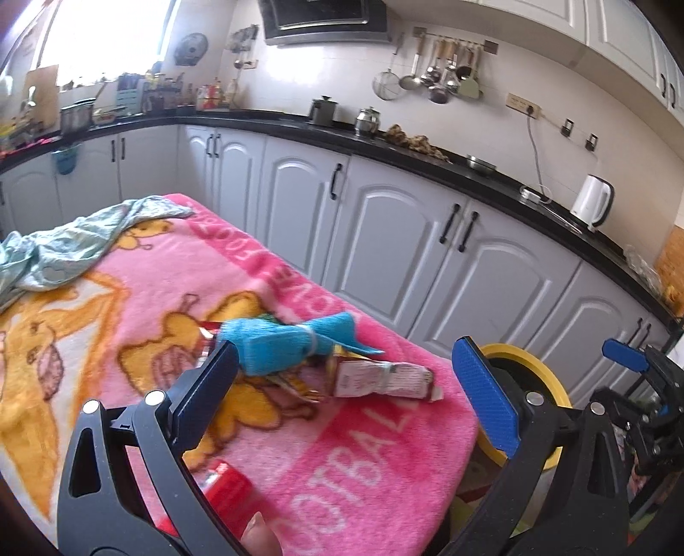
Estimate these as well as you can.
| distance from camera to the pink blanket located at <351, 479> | 6.8 inches. |
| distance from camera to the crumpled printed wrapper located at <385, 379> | 9.5 inches. |
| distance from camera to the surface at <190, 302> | 11.8 inches. |
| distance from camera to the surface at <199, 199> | 53.1 inches. |
